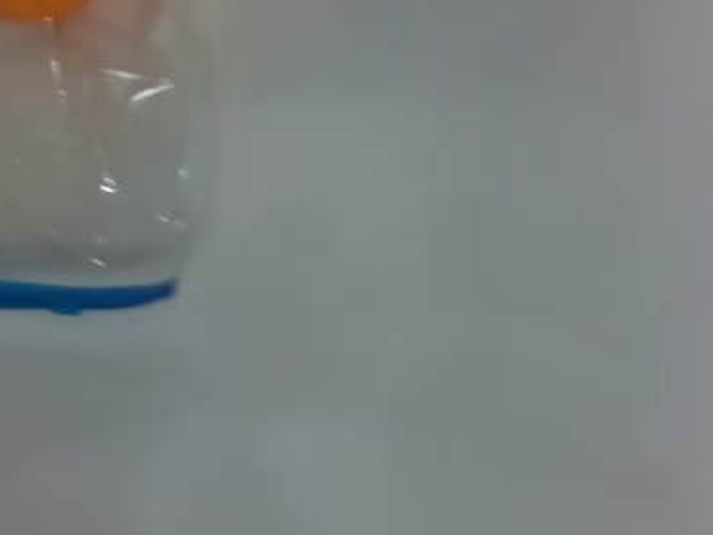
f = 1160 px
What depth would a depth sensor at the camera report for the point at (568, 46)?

46.1 cm

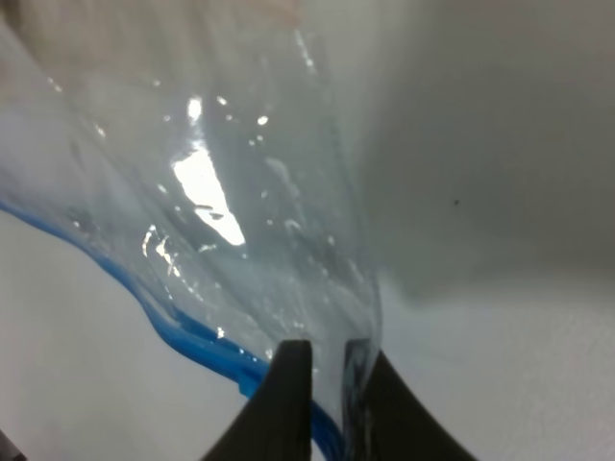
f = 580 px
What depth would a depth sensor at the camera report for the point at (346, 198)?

14.2 cm

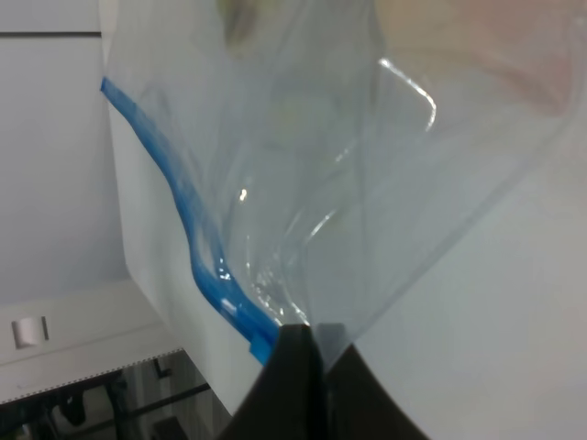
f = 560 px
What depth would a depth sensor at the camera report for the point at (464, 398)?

26.4 cm

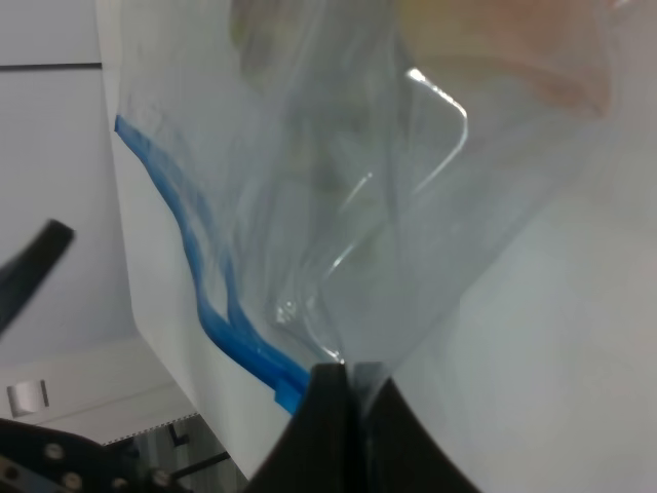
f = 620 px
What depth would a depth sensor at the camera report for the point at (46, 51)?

60.7 cm

